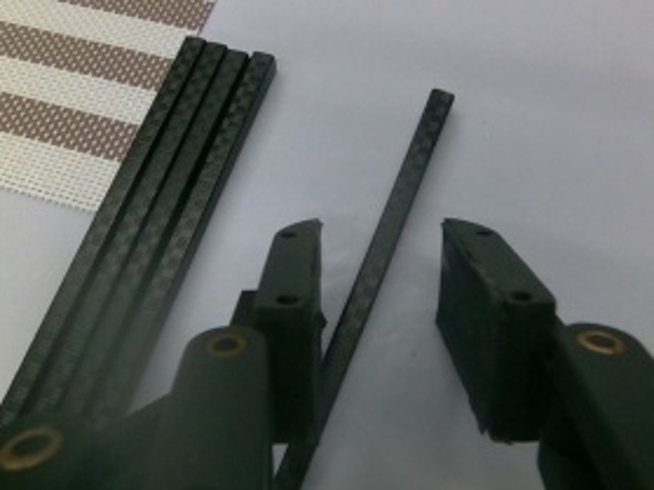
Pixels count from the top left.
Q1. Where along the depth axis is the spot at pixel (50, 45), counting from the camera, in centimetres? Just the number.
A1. 14.3

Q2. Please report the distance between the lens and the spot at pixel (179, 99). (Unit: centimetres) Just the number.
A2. 12.9

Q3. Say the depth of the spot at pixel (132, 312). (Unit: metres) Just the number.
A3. 0.110

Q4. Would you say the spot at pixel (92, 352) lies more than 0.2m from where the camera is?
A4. no

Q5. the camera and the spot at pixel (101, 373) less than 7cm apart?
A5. no

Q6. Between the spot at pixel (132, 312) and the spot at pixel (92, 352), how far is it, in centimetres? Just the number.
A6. 1.1

